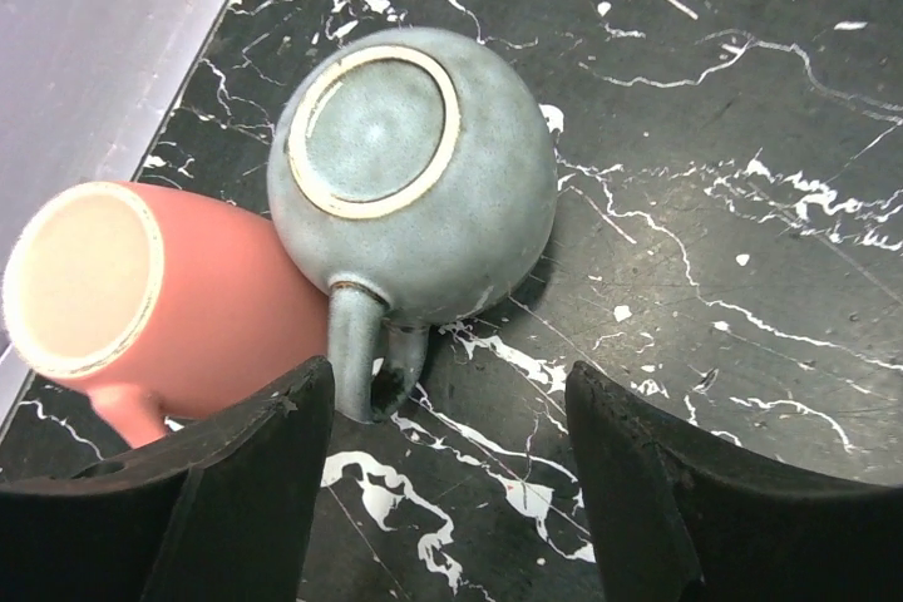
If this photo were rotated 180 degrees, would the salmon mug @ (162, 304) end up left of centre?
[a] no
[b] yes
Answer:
[a]
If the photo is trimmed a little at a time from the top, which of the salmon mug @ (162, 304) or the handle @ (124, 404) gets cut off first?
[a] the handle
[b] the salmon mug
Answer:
[b]
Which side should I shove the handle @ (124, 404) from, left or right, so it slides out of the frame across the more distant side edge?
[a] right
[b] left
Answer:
[b]
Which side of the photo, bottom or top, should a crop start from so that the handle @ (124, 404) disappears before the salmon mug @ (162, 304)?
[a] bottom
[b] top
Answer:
[a]
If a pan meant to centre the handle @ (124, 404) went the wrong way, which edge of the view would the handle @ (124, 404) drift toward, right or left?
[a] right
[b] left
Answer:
[b]
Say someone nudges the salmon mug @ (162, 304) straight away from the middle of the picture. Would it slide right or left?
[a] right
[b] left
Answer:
[b]
